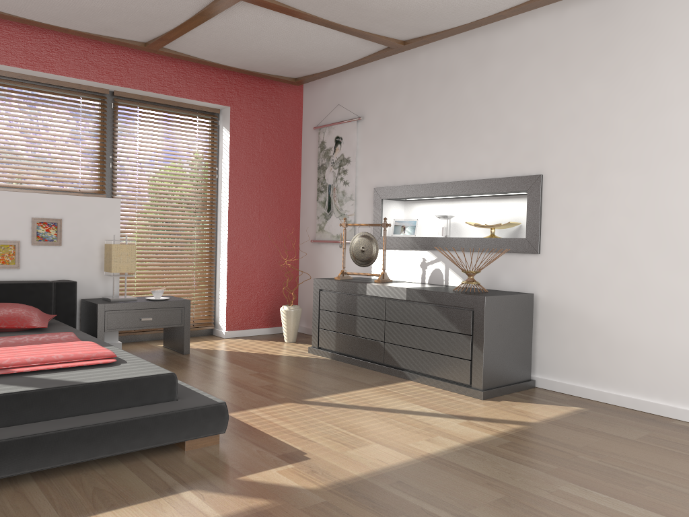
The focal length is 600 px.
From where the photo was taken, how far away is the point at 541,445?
272 cm

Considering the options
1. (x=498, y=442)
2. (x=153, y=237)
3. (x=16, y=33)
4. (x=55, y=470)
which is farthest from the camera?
(x=153, y=237)

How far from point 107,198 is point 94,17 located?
1355 millimetres

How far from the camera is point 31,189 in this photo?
4.58 m

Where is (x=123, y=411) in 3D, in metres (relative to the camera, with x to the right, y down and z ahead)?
(-0.90, 0.62, 2.44)

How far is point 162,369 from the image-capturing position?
2.67 m

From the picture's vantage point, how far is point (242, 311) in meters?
5.56

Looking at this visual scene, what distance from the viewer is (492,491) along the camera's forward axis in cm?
219

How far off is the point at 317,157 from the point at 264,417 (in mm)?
3175

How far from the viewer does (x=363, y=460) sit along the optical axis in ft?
8.10

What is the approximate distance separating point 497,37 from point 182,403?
3.18m

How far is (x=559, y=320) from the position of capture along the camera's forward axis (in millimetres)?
3749

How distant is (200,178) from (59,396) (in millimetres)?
3432

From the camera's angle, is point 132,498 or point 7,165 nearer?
point 132,498

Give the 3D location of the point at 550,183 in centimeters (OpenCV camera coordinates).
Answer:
(131, -48, 380)

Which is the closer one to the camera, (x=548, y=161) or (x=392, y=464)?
(x=392, y=464)

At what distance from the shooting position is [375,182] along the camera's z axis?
200 inches

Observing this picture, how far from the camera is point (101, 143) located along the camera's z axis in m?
4.88

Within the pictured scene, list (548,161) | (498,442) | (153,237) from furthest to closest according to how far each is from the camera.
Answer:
(153,237), (548,161), (498,442)

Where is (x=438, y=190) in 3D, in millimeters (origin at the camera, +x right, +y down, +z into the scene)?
(708, -510, 4502)

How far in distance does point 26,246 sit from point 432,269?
298cm

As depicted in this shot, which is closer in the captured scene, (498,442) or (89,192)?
(498,442)

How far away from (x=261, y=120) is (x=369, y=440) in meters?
3.69
